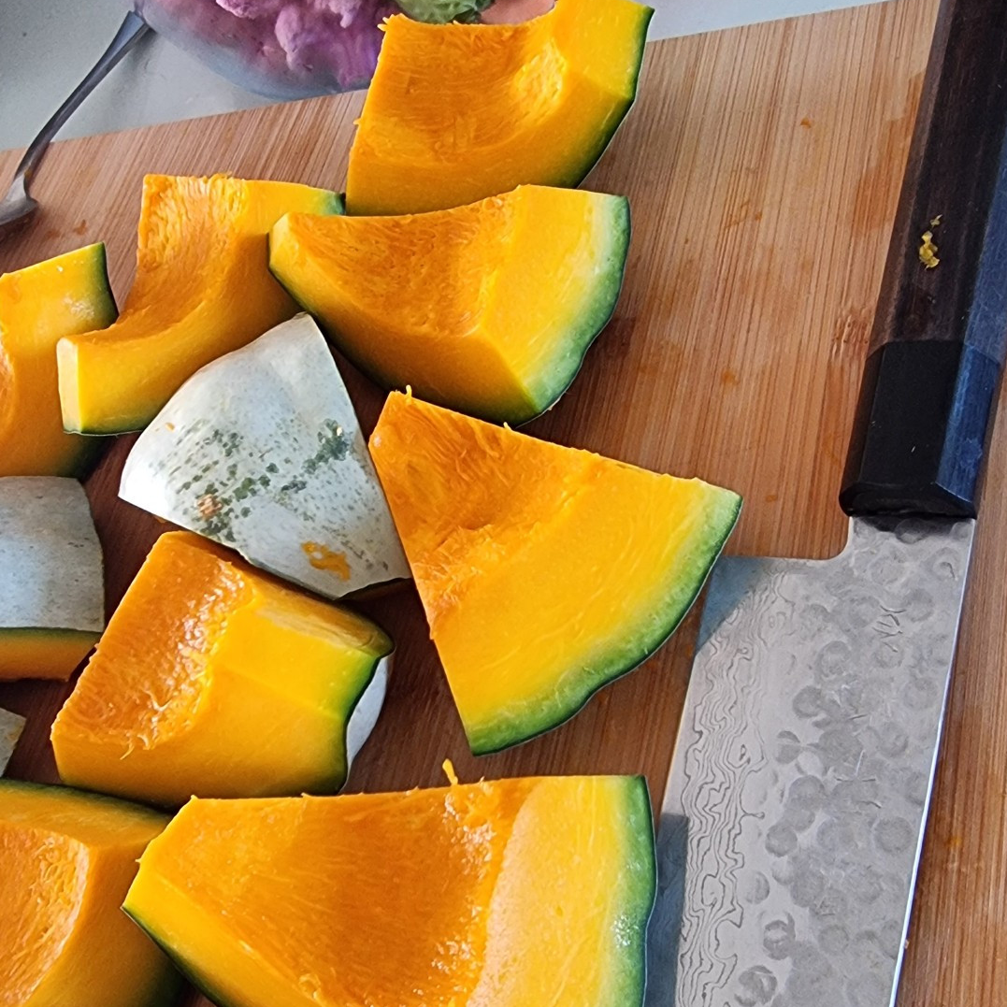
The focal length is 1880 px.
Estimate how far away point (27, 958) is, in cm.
37.4
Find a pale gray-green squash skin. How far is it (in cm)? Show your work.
Pixel: (269, 464)
Edge pixels: (187, 381), (404, 576)
Apparent span = √((404 − 187)² + (576 − 381)²) = 292 px
Actual span ≈ 6.4 cm
Distance = focal length × actual span ÷ apparent span = 1880 × 6.4 ÷ 292 = 41.2 cm
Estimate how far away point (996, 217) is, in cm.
38.5
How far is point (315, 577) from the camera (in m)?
0.411
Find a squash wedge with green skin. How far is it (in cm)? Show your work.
Pixel: (424, 942)
Edge pixels: (133, 883), (641, 991)
Apparent span = √((641 − 133)² + (991 − 883)²) = 519 px
Actual span ≈ 9.5 cm
Distance = focal length × actual span ÷ apparent span = 1880 × 9.5 ÷ 519 = 34.4 cm
